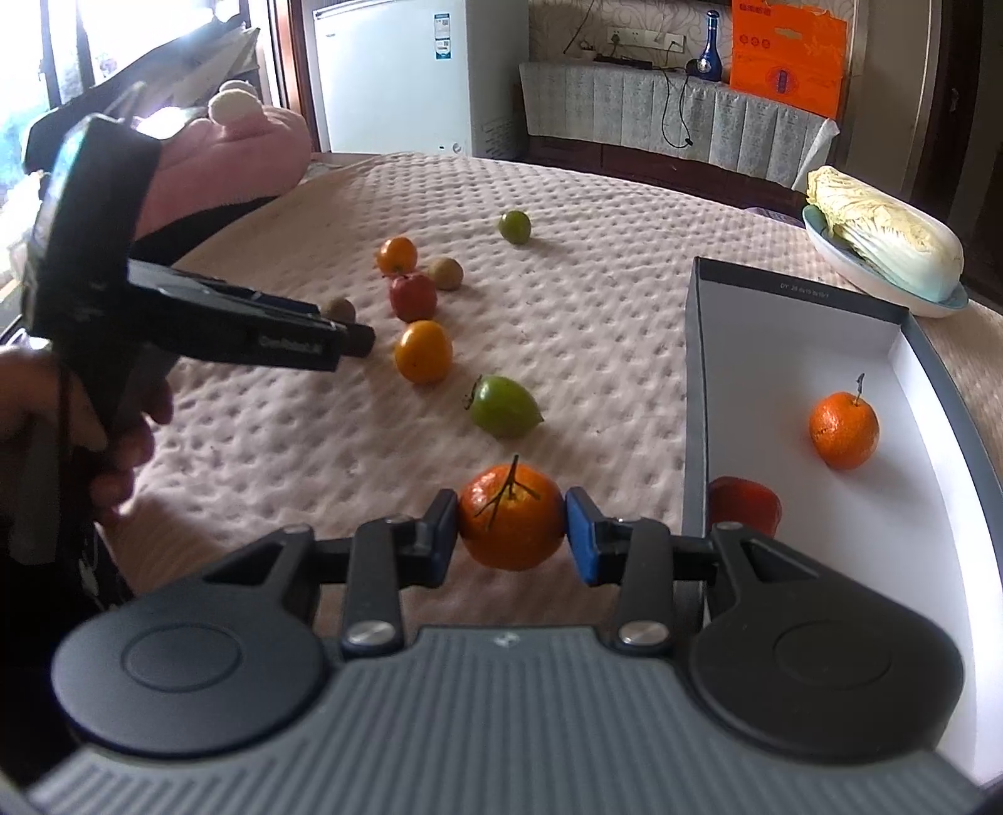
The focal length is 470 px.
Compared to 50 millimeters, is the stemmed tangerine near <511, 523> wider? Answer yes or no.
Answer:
no
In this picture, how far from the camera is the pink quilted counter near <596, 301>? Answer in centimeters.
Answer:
roughly 31.0 centimeters
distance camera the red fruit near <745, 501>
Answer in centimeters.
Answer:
roughly 15.3 centimeters
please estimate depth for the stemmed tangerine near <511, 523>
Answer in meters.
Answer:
roughly 0.125 meters
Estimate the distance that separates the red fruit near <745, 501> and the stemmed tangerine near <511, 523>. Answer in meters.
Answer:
roughly 0.092 meters
